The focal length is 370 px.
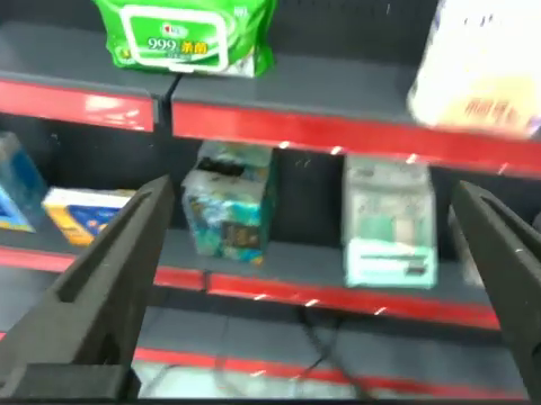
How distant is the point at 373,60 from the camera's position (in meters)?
0.512

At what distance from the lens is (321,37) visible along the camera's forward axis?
547mm

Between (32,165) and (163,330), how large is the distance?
506 mm

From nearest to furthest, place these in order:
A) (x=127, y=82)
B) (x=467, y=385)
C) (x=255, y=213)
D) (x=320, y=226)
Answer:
(x=127, y=82), (x=255, y=213), (x=320, y=226), (x=467, y=385)

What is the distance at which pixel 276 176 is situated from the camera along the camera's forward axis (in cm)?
75.3

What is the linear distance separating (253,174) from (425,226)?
358 millimetres

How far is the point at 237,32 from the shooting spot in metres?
0.417

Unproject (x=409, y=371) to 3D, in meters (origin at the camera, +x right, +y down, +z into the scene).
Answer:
(0.373, 0.455, 0.960)

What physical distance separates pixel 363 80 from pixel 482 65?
0.492 ft

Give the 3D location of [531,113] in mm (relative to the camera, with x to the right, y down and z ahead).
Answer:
(288, -99, 392)

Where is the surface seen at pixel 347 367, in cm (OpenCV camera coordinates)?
(20.6, 44.2, 96.7)

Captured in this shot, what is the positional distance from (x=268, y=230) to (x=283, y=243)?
0.056 metres

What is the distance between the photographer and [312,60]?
0.505m

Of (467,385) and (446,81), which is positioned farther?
(467,385)

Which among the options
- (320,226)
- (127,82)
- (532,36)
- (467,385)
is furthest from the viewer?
(467,385)

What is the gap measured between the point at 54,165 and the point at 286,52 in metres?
0.661

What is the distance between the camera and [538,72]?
1.176ft

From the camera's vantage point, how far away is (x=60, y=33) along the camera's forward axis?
0.513 m

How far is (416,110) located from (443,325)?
0.825 metres

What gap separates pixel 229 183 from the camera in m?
0.610

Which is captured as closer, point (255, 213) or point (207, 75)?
point (207, 75)

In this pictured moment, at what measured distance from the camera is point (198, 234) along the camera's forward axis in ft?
2.229

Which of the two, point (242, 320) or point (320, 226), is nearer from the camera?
point (320, 226)
